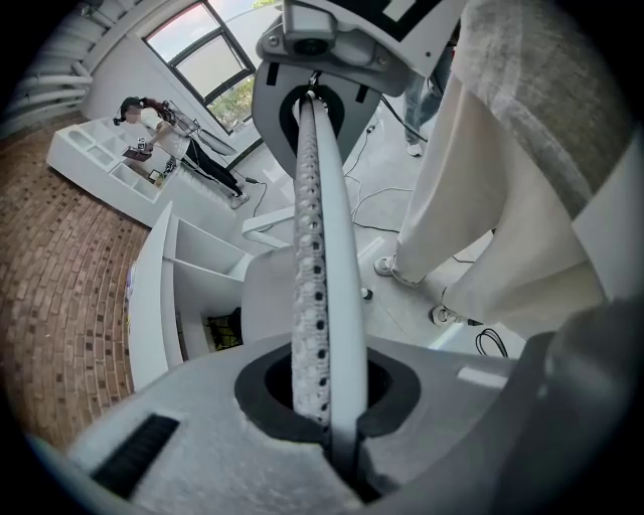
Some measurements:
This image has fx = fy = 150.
Measured from the camera, the point at (209, 208) is 124.0 cm away.
The camera sees the point at (290, 167) at a depth of 12.3 cm.
A straight line from the point at (224, 237) to the point at (418, 169) would be 189.7 cm long.
In this image, the depth of the point at (224, 237) is roughly 145.0 cm.
The distance from the point at (396, 184) to the point at (366, 197) is 25.0 cm.
The photo places the point at (396, 184) at a depth of 99.1 cm.
The distance from the camera to the point at (366, 197) is 103.7 cm.
Measured from the camera, the point at (418, 169) is 97.5 cm away.
